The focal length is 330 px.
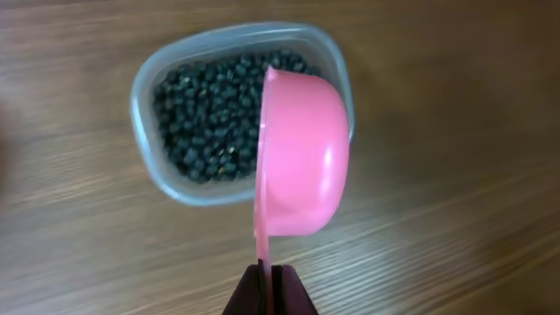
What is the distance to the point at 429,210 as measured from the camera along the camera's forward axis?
1.306ft

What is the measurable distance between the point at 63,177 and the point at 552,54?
574 millimetres

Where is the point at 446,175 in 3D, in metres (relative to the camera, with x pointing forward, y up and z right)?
(0.399, -0.022, 0.200)

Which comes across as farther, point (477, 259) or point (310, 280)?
point (477, 259)

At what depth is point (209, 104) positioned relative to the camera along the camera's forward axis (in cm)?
25.3

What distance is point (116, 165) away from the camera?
28.1 centimetres

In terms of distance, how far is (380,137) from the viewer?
14.25 inches

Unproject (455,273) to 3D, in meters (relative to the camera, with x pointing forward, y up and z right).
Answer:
(0.426, -0.150, 0.226)

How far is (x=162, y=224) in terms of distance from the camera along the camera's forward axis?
300mm

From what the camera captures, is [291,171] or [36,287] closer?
[291,171]

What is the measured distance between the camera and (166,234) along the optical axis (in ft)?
0.99

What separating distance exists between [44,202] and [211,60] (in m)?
0.18

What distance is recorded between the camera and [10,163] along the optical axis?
255mm

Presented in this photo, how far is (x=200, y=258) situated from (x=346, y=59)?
0.25 meters

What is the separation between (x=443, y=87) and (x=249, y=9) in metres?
0.24

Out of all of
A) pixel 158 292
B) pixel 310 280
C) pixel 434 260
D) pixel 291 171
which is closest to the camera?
pixel 291 171

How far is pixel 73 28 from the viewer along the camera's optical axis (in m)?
0.26

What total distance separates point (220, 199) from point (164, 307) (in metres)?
0.15

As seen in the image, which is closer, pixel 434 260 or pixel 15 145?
pixel 15 145

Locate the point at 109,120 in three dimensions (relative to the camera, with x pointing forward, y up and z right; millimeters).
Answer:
(274, 32, -145)

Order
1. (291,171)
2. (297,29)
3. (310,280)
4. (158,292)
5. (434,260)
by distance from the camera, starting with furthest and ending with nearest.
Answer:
1. (434,260)
2. (310,280)
3. (158,292)
4. (297,29)
5. (291,171)

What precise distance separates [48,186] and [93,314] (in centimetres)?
12.3

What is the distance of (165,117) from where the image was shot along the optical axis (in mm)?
239
